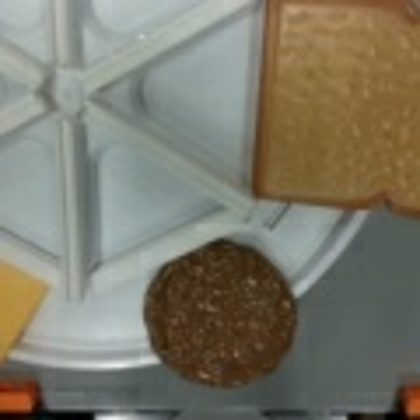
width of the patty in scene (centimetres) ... 7.2
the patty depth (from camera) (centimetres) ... 25.2
